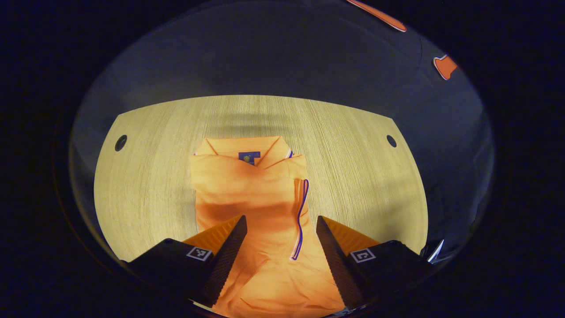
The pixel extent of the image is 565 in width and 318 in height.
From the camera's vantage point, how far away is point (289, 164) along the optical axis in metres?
0.259

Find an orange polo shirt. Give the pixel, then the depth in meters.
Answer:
[247, 194], 0.222 meters

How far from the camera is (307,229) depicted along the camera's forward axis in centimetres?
21.5

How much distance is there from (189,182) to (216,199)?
0.068m

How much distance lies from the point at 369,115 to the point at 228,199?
51.4 centimetres

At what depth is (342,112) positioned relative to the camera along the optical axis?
382 millimetres

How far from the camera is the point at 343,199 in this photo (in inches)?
10.01

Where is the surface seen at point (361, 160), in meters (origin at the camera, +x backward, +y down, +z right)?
(-0.305, -0.003, 0.191)

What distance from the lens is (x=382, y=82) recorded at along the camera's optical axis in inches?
11.13

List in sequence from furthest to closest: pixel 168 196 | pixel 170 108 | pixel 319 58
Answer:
1. pixel 170 108
2. pixel 319 58
3. pixel 168 196

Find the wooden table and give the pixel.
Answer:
(145, 176)

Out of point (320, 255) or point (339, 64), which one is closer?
point (320, 255)

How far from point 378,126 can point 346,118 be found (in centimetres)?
14.0

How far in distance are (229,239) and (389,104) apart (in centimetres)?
59.7

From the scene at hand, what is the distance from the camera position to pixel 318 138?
31.5cm

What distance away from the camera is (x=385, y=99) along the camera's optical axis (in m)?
0.347

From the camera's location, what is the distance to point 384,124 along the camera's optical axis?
1.338 ft

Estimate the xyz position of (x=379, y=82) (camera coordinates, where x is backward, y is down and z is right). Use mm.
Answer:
(-285, -273, 291)

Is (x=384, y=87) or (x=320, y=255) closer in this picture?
(x=320, y=255)
